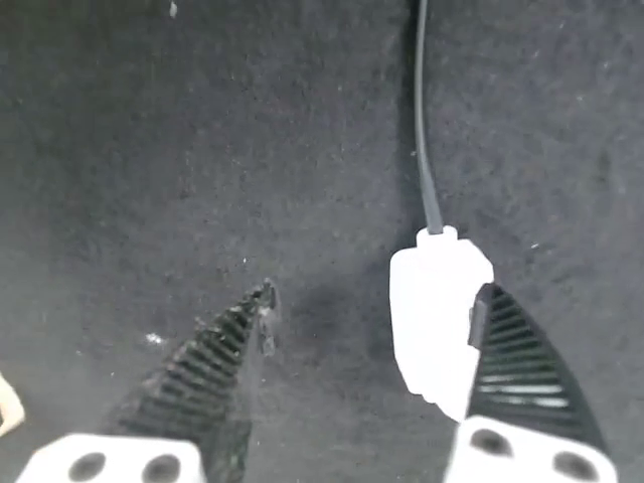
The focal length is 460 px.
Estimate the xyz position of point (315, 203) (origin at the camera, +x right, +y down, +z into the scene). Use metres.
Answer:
(0.000, -0.010, 0.151)

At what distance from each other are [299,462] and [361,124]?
0.157 metres

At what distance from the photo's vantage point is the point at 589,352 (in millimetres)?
180

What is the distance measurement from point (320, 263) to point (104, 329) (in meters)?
0.088

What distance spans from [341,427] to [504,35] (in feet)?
0.533

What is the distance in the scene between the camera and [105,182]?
14.8cm

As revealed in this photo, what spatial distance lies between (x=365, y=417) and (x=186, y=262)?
0.102m

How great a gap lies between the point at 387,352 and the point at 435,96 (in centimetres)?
9.9

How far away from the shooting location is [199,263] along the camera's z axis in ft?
0.531

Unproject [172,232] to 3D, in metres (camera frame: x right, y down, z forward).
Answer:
(-0.049, -0.001, 0.156)

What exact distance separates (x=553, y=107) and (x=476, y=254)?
50mm

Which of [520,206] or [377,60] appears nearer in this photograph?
[377,60]

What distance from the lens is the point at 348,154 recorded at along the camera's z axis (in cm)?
14.3

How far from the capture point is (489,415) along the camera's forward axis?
0.083 m

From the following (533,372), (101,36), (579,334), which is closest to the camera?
(533,372)

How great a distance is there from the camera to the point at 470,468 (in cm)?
7.0

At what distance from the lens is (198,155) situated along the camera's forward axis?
0.144 m

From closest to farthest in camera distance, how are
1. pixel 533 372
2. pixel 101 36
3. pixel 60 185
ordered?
pixel 533 372, pixel 101 36, pixel 60 185

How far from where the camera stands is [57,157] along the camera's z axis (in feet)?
0.474

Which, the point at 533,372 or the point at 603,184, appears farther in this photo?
the point at 603,184

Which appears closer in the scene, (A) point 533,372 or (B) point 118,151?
(A) point 533,372

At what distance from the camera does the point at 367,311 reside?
0.171 meters

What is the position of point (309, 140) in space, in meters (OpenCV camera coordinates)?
(-0.002, -0.029, 0.141)
